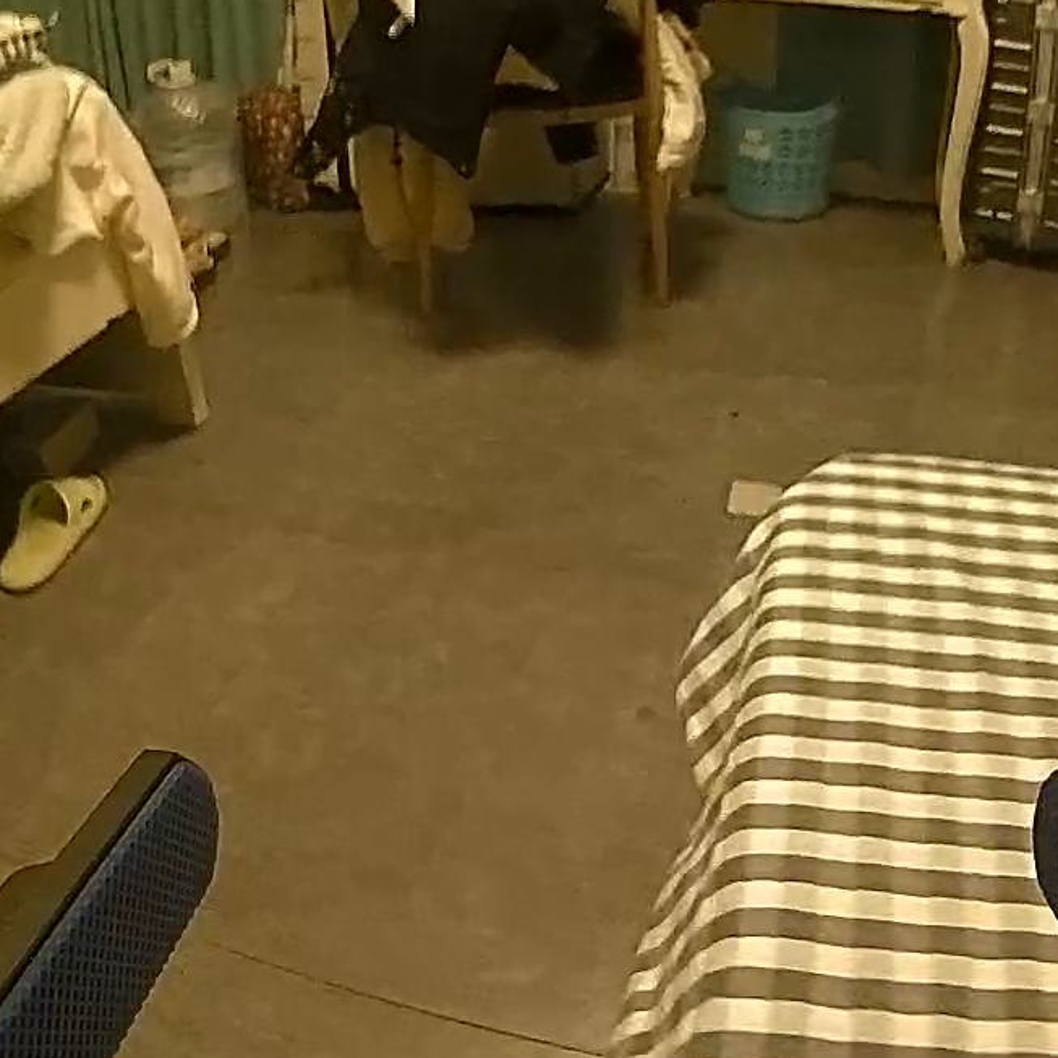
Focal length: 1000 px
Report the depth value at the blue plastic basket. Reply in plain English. By my estimate, the blue plastic basket is 226.2 centimetres from the camera.
